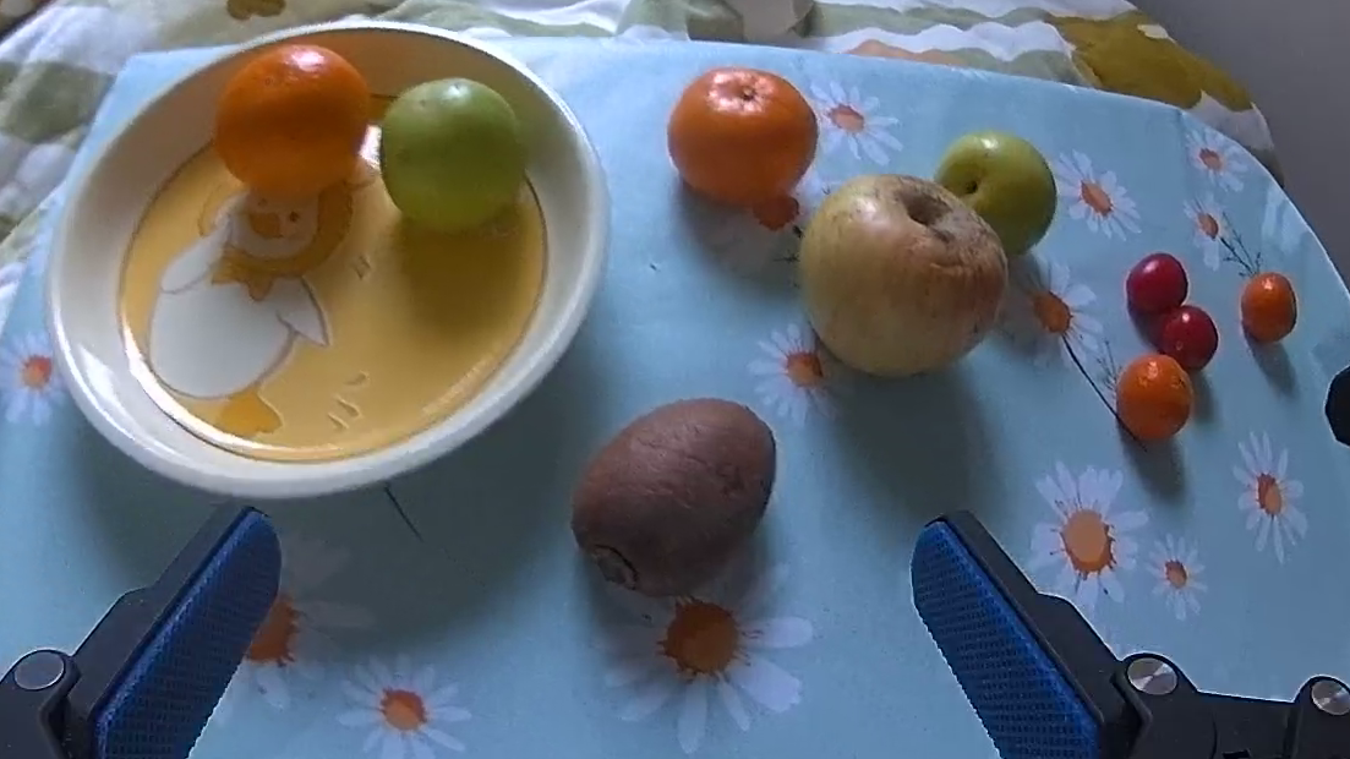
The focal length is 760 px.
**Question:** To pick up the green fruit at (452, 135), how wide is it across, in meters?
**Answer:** Best guess: 0.049 m.

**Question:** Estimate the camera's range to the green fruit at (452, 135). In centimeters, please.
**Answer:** Its depth is about 23.9 cm.

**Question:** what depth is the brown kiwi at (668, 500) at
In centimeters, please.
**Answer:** That's 19.4 cm.

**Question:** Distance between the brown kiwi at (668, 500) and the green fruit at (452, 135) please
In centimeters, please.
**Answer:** 13.3 cm

